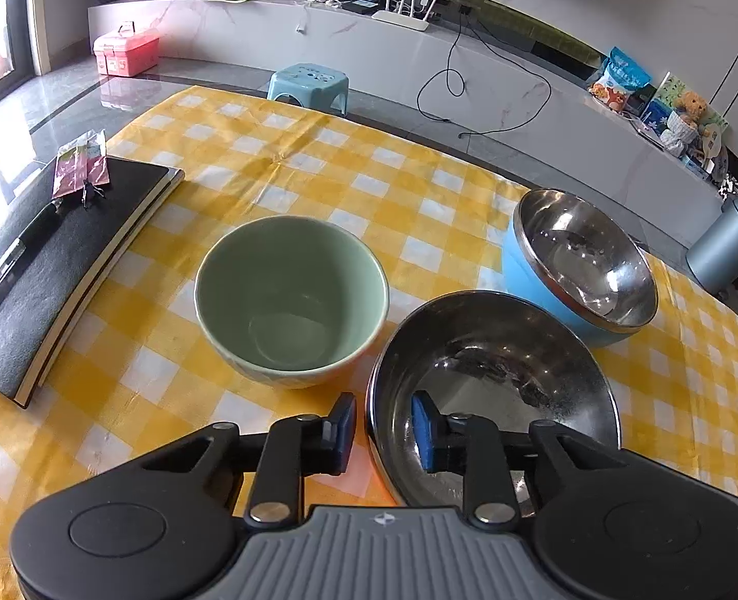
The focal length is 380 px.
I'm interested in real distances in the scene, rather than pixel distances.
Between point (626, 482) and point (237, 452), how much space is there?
0.090 meters

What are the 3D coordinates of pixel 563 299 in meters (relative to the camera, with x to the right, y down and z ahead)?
(0.109, -0.001, 0.195)

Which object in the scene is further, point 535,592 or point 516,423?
point 516,423

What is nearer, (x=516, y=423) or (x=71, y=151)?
(x=516, y=423)

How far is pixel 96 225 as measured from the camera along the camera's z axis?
0.686ft

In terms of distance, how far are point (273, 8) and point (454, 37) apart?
2.149ft

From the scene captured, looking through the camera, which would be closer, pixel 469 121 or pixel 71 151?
pixel 71 151

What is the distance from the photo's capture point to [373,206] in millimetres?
300

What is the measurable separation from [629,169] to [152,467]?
5.064 feet

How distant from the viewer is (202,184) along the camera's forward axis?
0.919ft

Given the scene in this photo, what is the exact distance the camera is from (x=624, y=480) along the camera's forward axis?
0.059m

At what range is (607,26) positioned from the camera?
92.6cm

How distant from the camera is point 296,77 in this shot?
0.956 metres

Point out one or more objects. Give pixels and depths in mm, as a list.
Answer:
- small teal stool [310,83]: 942 mm
- black notebook [64,260]: 189 mm
- green bowl [290,301]: 214 mm

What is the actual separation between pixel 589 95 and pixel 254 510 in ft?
5.125

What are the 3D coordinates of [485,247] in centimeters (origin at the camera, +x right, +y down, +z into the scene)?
(9.4, -4.3, 30.0)

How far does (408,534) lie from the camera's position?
5.4 centimetres

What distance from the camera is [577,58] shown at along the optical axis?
1105 mm
